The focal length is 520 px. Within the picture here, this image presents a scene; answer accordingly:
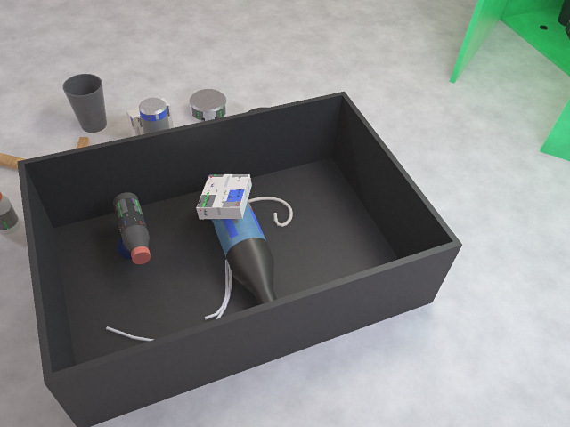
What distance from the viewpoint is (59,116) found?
118.6cm

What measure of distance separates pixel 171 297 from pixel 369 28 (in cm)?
101.0

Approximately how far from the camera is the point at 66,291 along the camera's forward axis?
890mm

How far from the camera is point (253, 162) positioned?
1055mm

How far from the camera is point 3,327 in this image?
844 mm

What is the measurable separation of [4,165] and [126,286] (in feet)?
1.336

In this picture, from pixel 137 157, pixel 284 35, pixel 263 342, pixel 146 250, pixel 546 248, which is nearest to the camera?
pixel 263 342

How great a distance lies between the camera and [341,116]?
104.2 centimetres

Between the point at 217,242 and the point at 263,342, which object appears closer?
the point at 263,342

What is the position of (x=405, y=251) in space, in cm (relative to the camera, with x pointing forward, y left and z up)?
(94.0, -21.7, -6.8)

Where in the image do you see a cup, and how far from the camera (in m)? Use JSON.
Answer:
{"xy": [87, 104], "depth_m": 1.088}

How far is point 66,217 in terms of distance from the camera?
96.9 cm

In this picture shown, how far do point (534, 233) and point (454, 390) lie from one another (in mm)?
397

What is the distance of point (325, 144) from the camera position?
1.101 meters

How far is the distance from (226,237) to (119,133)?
43.0 centimetres

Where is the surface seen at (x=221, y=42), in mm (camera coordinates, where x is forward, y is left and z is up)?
(1417, 173, 466)

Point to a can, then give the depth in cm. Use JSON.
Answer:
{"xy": [207, 104], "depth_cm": 118.6}

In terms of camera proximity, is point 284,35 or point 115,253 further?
point 284,35

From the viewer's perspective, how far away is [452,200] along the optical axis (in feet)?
3.544
